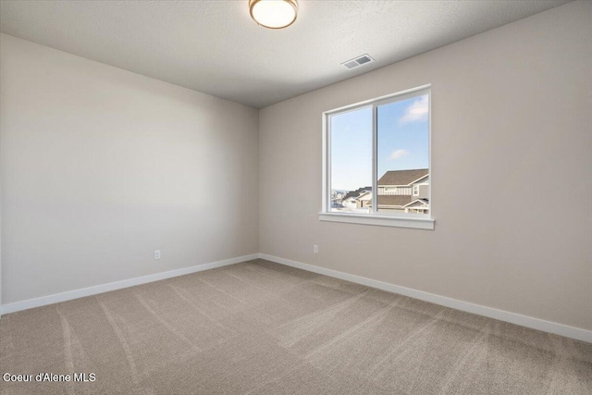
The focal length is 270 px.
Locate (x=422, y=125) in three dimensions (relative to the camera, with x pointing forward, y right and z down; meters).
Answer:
(3.12, 1.44, -0.82)

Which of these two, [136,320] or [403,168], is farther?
[403,168]

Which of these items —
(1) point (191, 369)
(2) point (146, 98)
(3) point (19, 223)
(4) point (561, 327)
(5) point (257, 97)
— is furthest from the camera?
(5) point (257, 97)

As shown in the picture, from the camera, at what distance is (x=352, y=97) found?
362cm

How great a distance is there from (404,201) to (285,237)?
6.73 feet

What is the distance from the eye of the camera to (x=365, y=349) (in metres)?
2.04

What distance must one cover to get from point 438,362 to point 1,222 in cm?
397

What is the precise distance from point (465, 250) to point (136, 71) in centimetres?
432

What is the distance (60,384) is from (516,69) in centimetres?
414

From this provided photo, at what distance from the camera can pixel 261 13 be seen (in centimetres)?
220

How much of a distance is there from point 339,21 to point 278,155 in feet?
8.07

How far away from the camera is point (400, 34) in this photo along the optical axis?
8.61 feet

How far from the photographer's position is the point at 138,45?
2.85 m

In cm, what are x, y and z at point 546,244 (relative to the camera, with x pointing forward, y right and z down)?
(229, 210, 40)

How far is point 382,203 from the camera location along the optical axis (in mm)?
3465

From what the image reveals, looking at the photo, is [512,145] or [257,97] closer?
[512,145]

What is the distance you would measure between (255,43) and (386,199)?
2309 mm

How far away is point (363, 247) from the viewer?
351 cm

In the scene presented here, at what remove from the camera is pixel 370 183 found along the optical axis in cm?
359

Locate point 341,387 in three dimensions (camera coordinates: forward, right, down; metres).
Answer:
(1.64, 0.27, 1.14)

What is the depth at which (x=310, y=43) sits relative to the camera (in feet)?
9.19

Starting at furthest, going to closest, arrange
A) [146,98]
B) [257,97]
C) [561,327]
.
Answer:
[257,97] → [146,98] → [561,327]

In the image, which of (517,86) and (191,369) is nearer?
(191,369)
